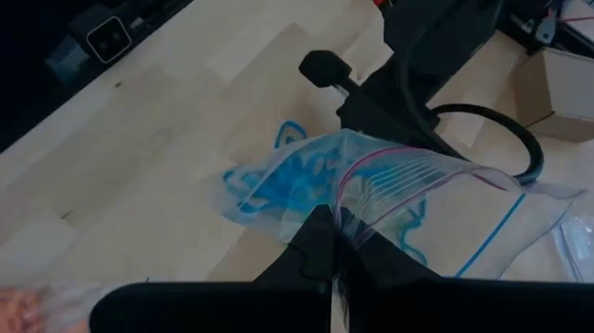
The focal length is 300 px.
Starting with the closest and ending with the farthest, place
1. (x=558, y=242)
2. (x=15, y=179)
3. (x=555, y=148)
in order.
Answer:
(x=15, y=179), (x=558, y=242), (x=555, y=148)

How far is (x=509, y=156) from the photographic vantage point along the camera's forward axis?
0.413 meters

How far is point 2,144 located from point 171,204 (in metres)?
0.181

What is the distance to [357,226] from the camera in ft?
0.277

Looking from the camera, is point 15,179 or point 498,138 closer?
point 15,179

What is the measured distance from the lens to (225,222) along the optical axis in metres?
0.324

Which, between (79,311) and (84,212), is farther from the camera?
(84,212)

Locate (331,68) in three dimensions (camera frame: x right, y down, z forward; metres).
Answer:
(0.036, -0.104, 0.323)

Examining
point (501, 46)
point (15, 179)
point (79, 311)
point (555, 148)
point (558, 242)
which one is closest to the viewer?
point (79, 311)

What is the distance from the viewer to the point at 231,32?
0.404 metres

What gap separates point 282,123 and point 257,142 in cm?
4.0

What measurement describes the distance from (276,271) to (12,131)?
1.285ft

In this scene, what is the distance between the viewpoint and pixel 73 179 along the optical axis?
0.313 meters

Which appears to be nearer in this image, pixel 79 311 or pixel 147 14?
pixel 79 311

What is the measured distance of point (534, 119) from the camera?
409 mm

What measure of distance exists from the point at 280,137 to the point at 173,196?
0.451ft

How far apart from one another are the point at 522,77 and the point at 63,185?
1.982 feet

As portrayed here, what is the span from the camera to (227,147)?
13.83 inches

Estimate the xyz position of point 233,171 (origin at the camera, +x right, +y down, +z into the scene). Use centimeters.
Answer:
(-7.2, 0.5, 34.3)

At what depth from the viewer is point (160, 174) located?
32.9 cm

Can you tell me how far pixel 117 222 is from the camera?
307 mm

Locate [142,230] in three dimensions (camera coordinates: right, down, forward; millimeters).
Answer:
(-157, 66, 308)

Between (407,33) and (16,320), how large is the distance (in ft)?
1.258
